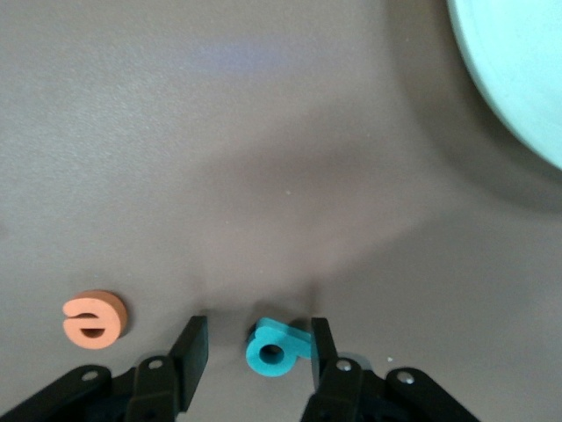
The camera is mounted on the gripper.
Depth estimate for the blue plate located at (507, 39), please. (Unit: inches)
About 5.4 in.
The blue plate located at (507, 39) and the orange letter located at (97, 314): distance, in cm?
About 21.0 cm.
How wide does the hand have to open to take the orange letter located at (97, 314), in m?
About 0.025 m.
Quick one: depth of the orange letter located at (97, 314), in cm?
About 15.0 cm.
